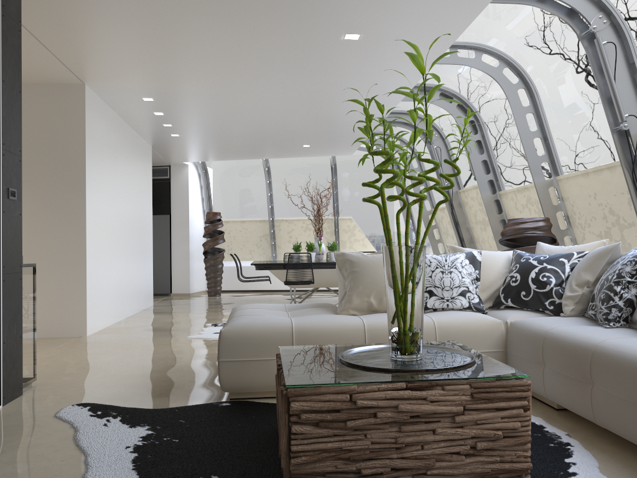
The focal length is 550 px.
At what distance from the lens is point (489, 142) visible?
7817 millimetres

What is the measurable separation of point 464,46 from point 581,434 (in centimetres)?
476

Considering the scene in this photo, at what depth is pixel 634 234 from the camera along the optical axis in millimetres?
5309

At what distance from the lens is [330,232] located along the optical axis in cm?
1302

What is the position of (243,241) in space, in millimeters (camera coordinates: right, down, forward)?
(-1817, 53, 13369)

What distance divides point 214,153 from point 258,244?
3.10 meters

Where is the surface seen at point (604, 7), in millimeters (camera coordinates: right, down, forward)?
(2445, -1972, 4708)

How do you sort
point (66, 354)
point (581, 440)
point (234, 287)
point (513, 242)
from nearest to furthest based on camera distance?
point (581, 440)
point (66, 354)
point (513, 242)
point (234, 287)

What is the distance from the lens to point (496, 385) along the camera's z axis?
7.00ft

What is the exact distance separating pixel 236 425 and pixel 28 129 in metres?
4.96

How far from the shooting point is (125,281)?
8083 mm

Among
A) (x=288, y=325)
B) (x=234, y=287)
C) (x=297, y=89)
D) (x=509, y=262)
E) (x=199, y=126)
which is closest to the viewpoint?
(x=288, y=325)

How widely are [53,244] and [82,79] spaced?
1.89 meters

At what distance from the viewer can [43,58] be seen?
5.52 meters

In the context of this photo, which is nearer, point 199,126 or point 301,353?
point 301,353

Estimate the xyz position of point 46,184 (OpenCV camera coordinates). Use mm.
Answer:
(-3098, -621, 6294)

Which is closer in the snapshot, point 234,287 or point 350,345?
point 350,345

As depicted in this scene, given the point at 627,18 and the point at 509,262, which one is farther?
the point at 627,18

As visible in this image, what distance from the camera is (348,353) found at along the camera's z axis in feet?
8.78

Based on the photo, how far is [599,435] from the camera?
8.86 feet

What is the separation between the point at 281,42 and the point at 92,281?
3.56 m

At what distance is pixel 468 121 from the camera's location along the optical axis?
2470mm

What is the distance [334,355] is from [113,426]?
128 cm
